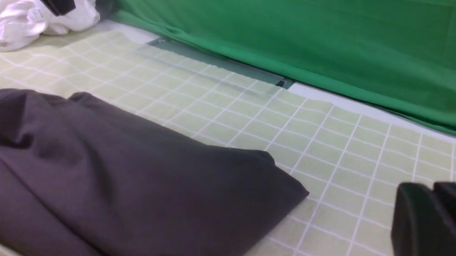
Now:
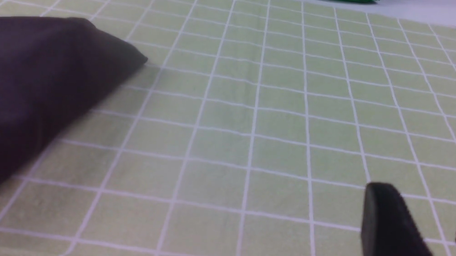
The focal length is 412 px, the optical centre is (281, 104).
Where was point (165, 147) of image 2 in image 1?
out of view
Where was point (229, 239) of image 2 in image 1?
out of view
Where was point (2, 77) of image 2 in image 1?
[212, 207]
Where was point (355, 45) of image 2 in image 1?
out of view
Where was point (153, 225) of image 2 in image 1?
out of view
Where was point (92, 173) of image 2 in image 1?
out of view
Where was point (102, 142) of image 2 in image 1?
out of view
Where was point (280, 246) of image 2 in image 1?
out of view
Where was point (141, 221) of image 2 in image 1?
out of view
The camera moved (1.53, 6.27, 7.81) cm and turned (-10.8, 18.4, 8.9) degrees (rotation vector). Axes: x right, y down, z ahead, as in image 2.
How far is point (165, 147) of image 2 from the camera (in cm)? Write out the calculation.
Match in image 1: out of view, so can't triangulate
Depth by eye: about 32.1 cm
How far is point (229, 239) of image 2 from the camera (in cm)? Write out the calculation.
Match in image 1: out of view, so can't triangulate
Depth by eye: about 26.4 cm
